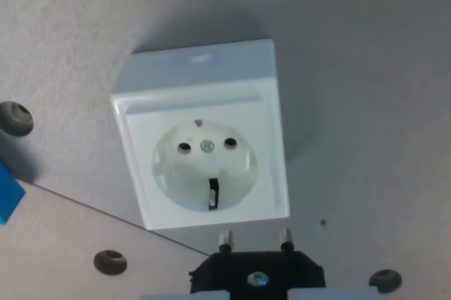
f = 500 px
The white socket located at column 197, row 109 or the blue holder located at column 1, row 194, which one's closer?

That would be the white socket.

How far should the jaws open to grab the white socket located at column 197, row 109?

I'd put it at 59 millimetres.

